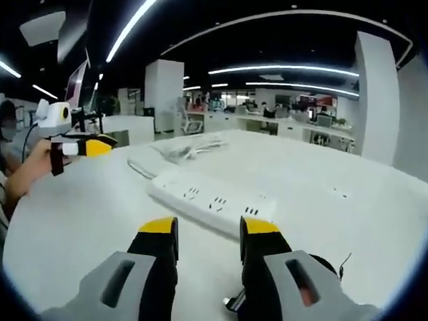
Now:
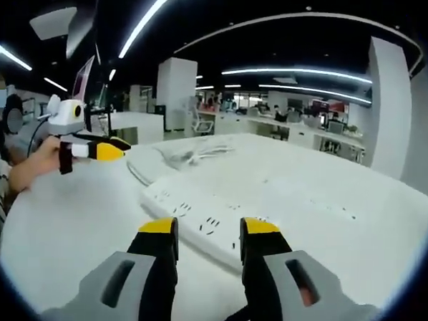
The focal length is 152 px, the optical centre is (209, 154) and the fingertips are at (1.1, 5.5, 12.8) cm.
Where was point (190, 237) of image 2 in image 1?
[198, 215]
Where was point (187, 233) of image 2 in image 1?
[196, 212]
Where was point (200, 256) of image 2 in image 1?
[205, 229]
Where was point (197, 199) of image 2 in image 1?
[202, 186]
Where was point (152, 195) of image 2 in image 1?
[160, 184]
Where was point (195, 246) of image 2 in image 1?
[202, 222]
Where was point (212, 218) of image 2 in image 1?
[219, 198]
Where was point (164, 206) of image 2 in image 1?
[173, 192]
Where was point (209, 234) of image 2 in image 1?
[219, 210]
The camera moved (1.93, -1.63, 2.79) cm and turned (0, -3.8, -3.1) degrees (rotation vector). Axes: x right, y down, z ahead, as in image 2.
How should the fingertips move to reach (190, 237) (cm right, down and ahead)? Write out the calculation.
Match in image 1: (198, 215)
Lens distortion: too large to triangulate
Depth by eye: about 15.8 cm
Right of the camera: about -2.2 cm
Down from the camera: about 9.8 cm
From the fingertips = (right, down, depth) - fingertips = (-2.2, 9.8, 15.8) - (1.1, 5.5, 12.8) = (-3.3, 4.3, 3.0) cm
Between the fingers? no
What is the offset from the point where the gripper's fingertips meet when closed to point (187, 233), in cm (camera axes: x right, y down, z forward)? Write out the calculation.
Match in image 1: (196, 212)
Lens distortion: too large to triangulate
Depth by eye: about 16.0 cm
Right of the camera: about -2.6 cm
Down from the camera: about 9.4 cm
From the fingertips = (right, down, depth) - fingertips = (-2.6, 9.4, 16.0) - (1.1, 5.5, 12.8) = (-3.7, 3.9, 3.2) cm
Between the fingers? no
